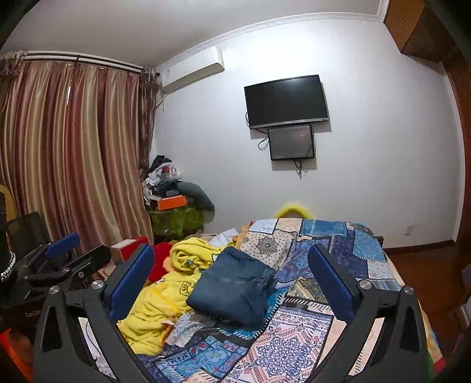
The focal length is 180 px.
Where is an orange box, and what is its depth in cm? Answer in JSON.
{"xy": [177, 201], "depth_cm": 166.1}
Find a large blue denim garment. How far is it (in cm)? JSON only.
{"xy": [234, 290], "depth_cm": 49.1}
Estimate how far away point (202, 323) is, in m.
0.455
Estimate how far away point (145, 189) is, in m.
1.937
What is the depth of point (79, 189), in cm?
125.9
